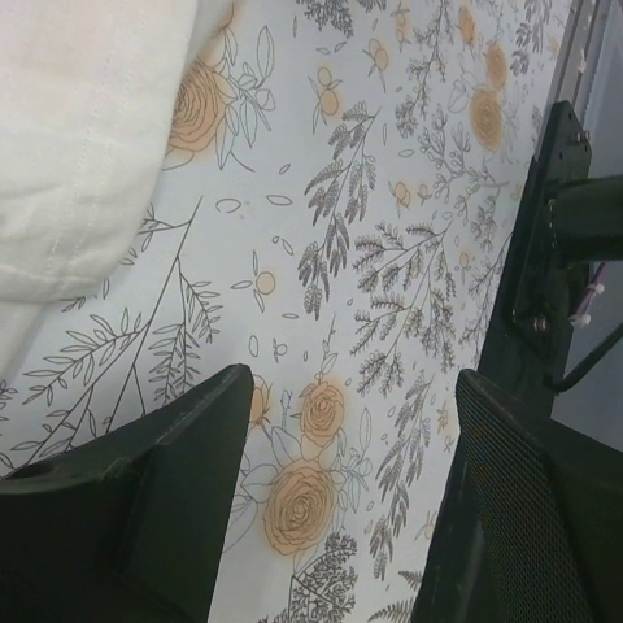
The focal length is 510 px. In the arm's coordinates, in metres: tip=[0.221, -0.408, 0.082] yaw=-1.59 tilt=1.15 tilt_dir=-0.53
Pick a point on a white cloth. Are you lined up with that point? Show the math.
White cloth: pixel (62, 90)
Where the gripper would land if lowered vertically: (226, 367)
Error right in the image ≈ -0.067 m
Error up in the image ≈ 0.076 m
Image right, in the arm's axes = (cos(yaw), sin(yaw)) = (cos(-1.59), sin(-1.59)) = (-0.019, -1.000)
Image up, in the arm's axes = (-sin(yaw), cos(yaw)) = (1.000, -0.019)
Move = error right · image right + error up · image up = -0.067 · (-0.019, -1.000) + 0.076 · (1.000, -0.019) = (0.077, 0.066) m
Target = tip + move = (0.221, -0.408) + (0.077, 0.066) = (0.298, -0.342) m
Distance to move = √(0.077² + 0.066²) = 0.101 m
Lined up (within 0.02 m)? 0.101 ≥ 0.02, so no
